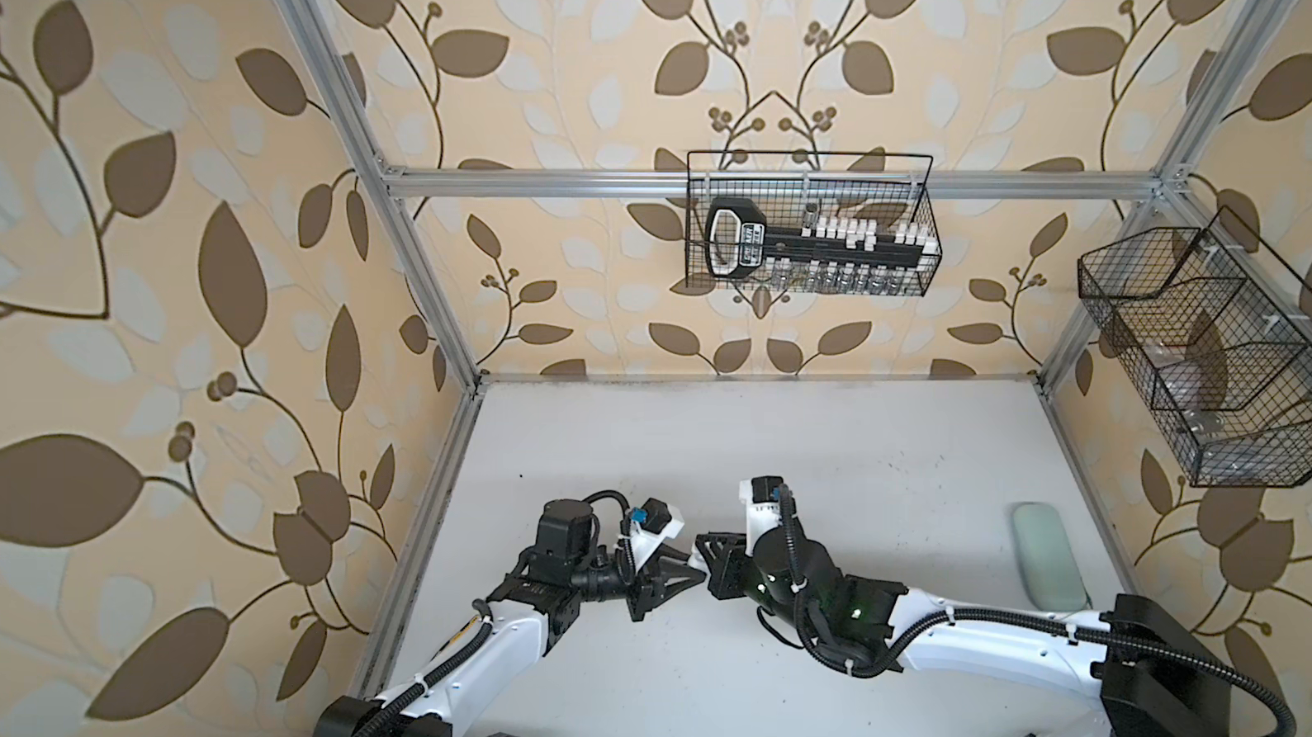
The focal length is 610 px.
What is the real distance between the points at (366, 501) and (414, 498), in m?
0.152
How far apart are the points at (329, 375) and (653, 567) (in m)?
0.532
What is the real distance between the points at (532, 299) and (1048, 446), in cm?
99.0
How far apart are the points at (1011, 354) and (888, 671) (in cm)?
85.9
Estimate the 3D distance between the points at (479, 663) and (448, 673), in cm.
3.3
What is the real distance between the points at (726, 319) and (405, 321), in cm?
56.5
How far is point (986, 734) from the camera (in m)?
0.809
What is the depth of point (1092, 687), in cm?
44.4
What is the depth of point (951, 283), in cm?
108.4
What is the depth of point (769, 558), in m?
0.596
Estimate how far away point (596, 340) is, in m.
1.195
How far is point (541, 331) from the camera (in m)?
1.180
